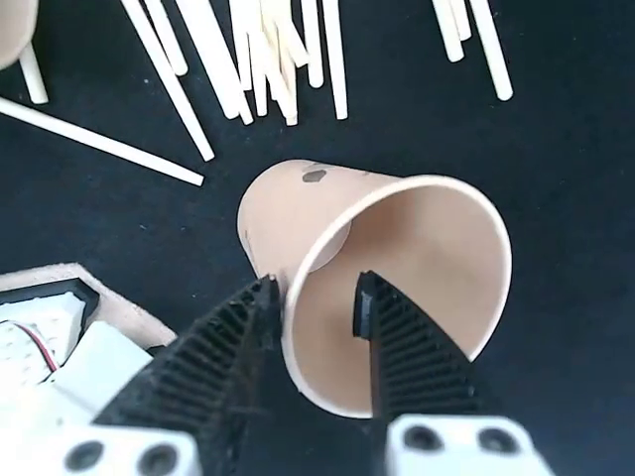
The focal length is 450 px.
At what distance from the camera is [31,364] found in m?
0.210

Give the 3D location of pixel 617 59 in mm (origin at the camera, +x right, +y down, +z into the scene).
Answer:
(127, -71, 186)

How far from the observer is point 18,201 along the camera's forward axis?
0.198 meters

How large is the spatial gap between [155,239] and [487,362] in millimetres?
184

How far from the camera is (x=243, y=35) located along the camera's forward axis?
173mm

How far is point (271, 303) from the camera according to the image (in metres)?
0.122

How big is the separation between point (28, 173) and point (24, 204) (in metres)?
0.015

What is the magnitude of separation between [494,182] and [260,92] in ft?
0.365

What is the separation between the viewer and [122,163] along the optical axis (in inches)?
7.63

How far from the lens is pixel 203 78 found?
182 mm

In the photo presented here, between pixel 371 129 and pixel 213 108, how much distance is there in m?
0.067

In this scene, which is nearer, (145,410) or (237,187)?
(145,410)

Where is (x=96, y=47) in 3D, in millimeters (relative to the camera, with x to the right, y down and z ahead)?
(-83, -72, 175)

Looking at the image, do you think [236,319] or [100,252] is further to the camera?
[100,252]

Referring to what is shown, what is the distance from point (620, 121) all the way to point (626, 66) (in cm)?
2.3

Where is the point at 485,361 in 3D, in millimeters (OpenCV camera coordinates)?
(94, 70, 245)

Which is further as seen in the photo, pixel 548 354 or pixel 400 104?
pixel 548 354

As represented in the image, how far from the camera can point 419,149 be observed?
0.197m

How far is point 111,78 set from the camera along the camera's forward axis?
0.180 metres

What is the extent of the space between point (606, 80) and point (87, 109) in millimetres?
216

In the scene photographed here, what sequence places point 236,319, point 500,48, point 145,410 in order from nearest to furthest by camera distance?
point 145,410
point 236,319
point 500,48

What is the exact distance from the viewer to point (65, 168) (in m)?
0.193

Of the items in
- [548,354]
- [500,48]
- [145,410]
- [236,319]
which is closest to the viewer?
[145,410]
